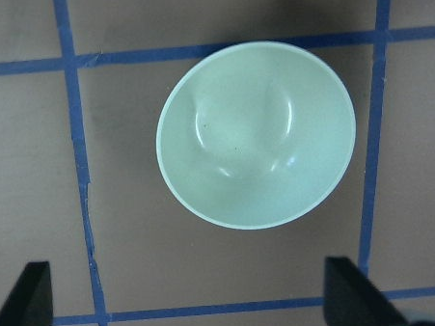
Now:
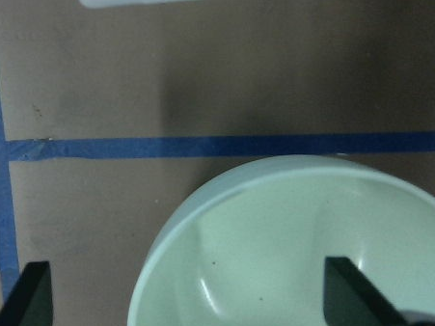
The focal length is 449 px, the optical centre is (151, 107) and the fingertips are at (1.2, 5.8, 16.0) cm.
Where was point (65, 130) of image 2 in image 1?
[110, 46]
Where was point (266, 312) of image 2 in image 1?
[240, 156]
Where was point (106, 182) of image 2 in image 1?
[136, 78]
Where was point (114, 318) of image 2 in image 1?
[146, 168]
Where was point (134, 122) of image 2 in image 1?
[152, 39]
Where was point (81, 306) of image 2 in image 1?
[124, 161]
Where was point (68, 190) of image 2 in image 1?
[114, 85]
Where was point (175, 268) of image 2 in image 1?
[180, 124]
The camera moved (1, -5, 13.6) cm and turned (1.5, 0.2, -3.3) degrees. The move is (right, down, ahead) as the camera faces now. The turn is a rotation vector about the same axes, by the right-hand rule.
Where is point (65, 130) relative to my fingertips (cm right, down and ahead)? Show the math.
Same point in image 1: (110, 46)
Lens distortion: small
Corrected for the turn = (110, 46) rotated by (-1.5, -0.2, 3.3) degrees = (112, 56)
Parallax in y = 56 - 130 = -74 px
Pixels from centre = 56 - 107 = -51 px
Depth = (focal length * move down - pixels from centre * move ahead) / parallax = (449 * (-5) - (-51) * 13.6) / (-74) = (-2245 - (-693.6)) / (-74) = -1551.4 / (-74) = 21.0 cm
Right of the camera = (x - centre x) * depth / focal length = (65 - 151) * 21.0 / 449 = -4.0 cm
Down from the camera = (y - centre y) * depth / focal length = (130 - 107) * 21.0 / 449 = 1.1 cm
Offset = (right, down, depth) - fingertips = (-4.0, 1.1, 21.0) - (1.2, 5.8, 16.0) = (-5.2, -4.7, 5.0) cm
Is that point where the fingertips would close? no
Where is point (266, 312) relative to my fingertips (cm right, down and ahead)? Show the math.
Same point in image 1: (240, 156)
Lens distortion: small
Corrected for the turn = (240, 156) rotated by (-1.5, -0.2, 3.3) degrees = (235, 173)
Parallax in y = 173 - 312 = -139 px
Pixels from centre = 173 - 107 = 66 px
Depth = (focal length * move down - pixels from centre * move ahead) / parallax = (449 * (-5) - 66 * 13.6) / (-139) = (-2245 - 897.6) / (-139) = -3142.6 / (-139) = 22.6 cm
Right of the camera = (x - centre x) * depth / focal length = (266 - 151) * 22.6 / 449 = 5.8 cm
Down from the camera = (y - centre y) * depth / focal length = (312 - 107) * 22.6 / 449 = 10.3 cm
Offset = (right, down, depth) - fingertips = (5.8, 10.3, 22.6) - (1.2, 5.8, 16.0) = (4.6, 4.5, 6.6) cm
Is that point where the fingertips would close? no
